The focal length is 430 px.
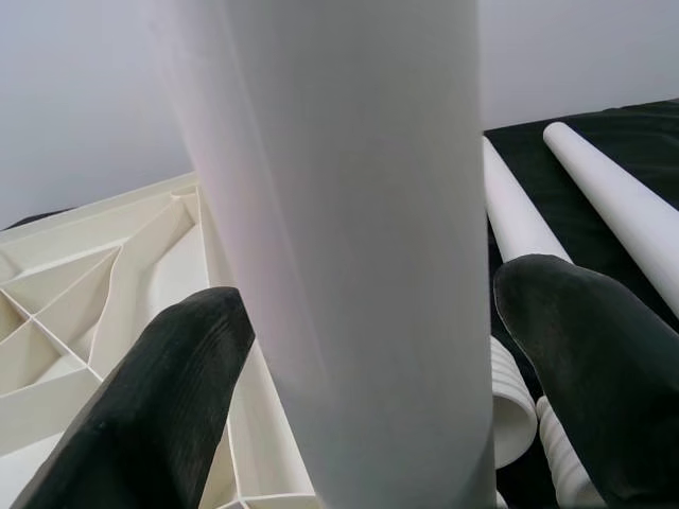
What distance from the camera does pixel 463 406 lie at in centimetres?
6.8

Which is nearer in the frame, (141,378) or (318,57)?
(318,57)

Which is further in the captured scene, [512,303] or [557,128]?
[557,128]

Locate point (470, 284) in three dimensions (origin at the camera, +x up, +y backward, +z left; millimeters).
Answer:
(-5, -61, -19)

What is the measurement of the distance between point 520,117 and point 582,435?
0.491 metres

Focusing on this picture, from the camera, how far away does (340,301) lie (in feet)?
0.190

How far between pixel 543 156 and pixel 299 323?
17.30 inches

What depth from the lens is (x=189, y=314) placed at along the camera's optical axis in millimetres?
76

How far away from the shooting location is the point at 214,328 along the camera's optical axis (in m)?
0.078

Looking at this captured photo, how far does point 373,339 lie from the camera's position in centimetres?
6.0

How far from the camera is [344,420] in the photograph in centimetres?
6.8

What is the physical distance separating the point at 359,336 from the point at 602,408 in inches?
1.56

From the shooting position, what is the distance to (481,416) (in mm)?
73

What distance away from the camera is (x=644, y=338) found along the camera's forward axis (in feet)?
0.202

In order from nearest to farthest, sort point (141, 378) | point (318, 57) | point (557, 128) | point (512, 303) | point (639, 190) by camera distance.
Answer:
point (318, 57) < point (141, 378) < point (512, 303) < point (639, 190) < point (557, 128)

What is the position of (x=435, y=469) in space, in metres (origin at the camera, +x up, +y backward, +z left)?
(-0.038, -0.072, -0.016)

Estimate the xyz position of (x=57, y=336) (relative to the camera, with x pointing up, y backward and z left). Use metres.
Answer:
(-0.060, -0.289, 0.193)

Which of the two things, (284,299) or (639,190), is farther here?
(639,190)

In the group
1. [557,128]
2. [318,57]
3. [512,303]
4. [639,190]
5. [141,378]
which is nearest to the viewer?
[318,57]

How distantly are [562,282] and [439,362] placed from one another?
0.107ft

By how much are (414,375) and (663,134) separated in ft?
1.582

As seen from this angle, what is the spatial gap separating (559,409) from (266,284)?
5.8cm

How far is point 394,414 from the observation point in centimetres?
6.6
